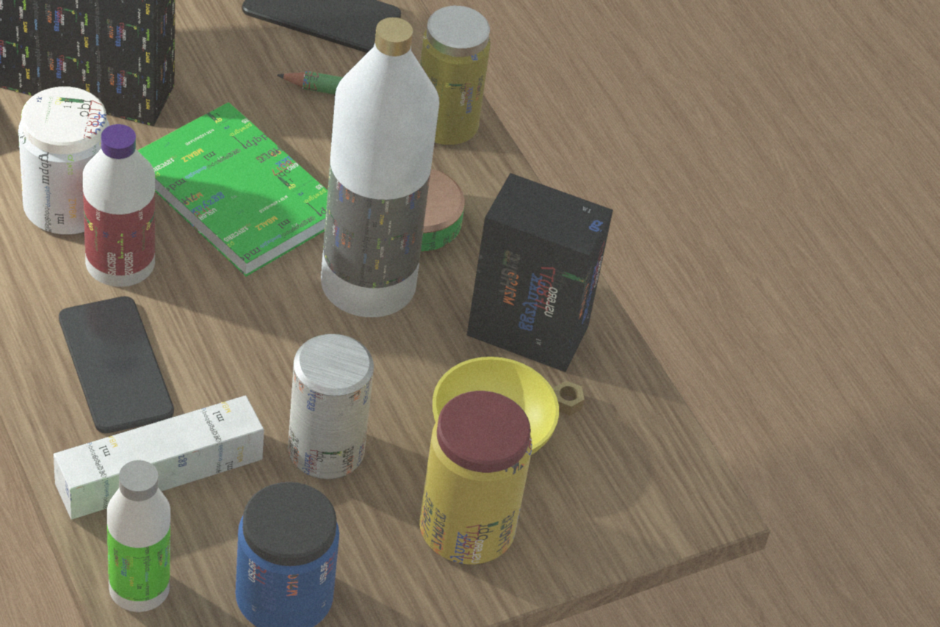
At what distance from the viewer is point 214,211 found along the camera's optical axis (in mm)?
2178

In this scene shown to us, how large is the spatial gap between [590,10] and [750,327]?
69.0 centimetres

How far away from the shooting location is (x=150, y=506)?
1.818m

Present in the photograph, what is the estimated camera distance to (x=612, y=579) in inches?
77.67

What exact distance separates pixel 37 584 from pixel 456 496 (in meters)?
1.210

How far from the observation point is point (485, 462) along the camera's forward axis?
186.3 centimetres

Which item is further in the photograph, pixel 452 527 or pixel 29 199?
pixel 29 199

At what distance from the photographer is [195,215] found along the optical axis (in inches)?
85.49

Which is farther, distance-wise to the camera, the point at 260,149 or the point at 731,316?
the point at 731,316

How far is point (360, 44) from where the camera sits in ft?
7.749

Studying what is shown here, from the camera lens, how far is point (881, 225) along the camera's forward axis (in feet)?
11.601

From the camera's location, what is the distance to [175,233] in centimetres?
218.0

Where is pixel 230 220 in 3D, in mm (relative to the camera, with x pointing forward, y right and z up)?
(2172, -221, 86)

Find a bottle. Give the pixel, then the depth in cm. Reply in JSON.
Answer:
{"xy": [379, 177], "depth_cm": 200.0}

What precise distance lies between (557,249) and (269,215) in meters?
0.314

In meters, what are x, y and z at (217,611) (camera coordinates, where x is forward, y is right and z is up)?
(1.912, -0.205, -0.243)

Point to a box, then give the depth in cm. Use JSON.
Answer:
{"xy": [537, 272], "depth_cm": 203.8}

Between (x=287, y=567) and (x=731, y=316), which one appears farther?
(x=731, y=316)

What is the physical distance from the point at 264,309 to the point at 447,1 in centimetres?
171.8
